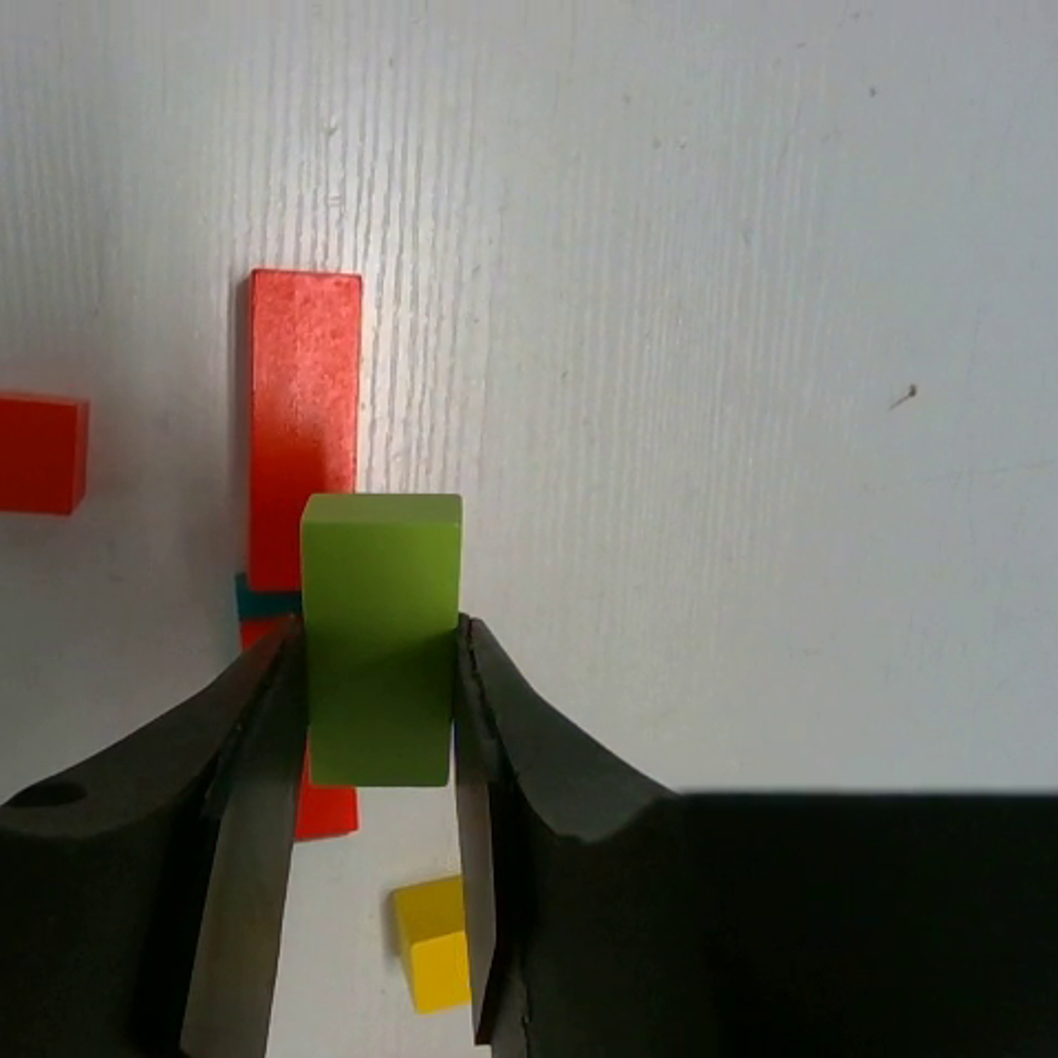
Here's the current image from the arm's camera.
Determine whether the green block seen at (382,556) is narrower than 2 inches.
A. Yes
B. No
A.
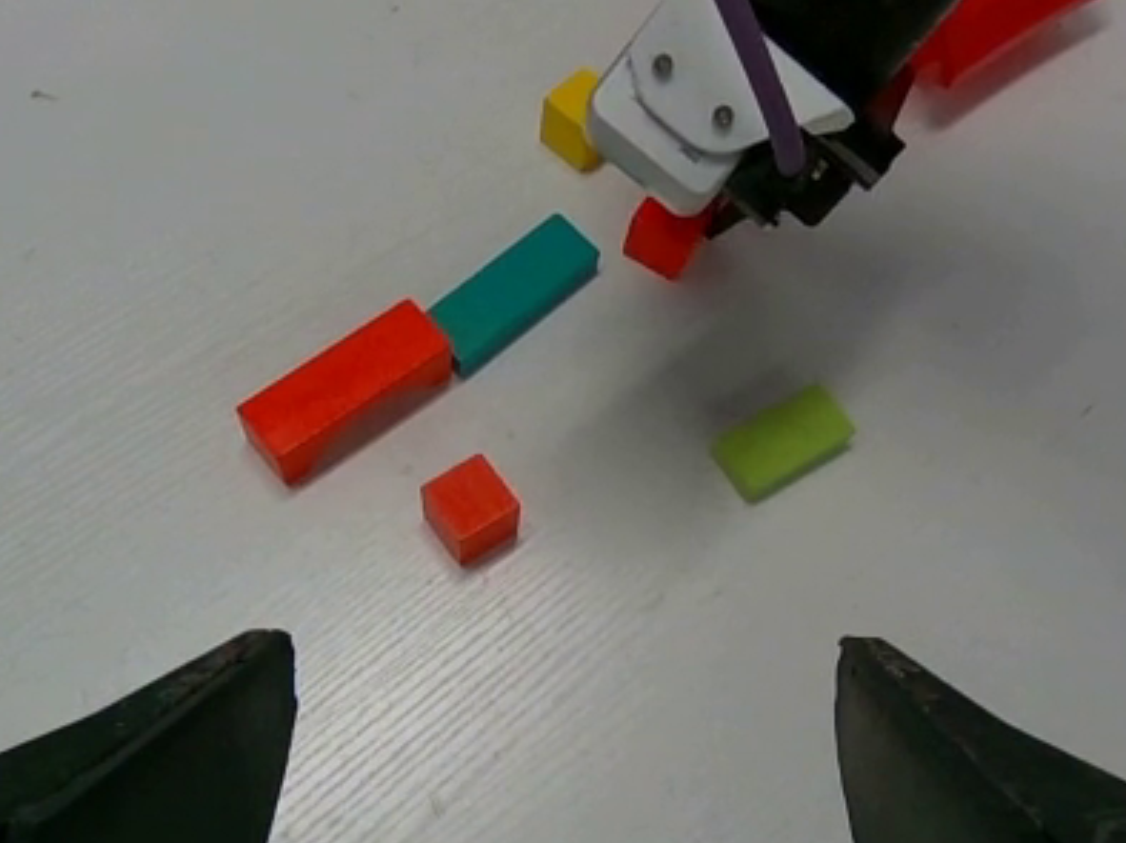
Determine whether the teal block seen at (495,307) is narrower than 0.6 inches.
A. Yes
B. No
B.
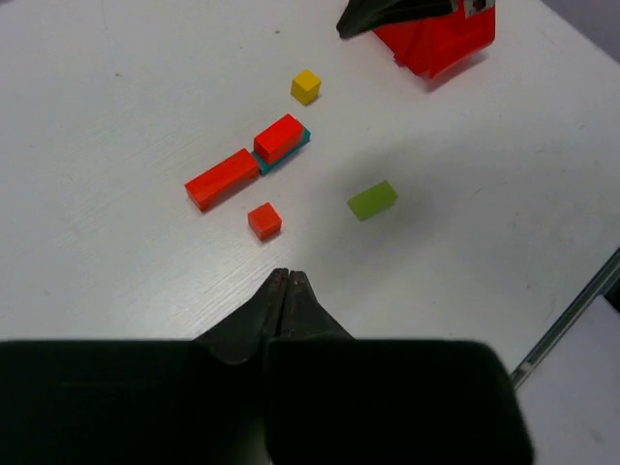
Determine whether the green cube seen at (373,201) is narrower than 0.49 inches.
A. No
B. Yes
A.
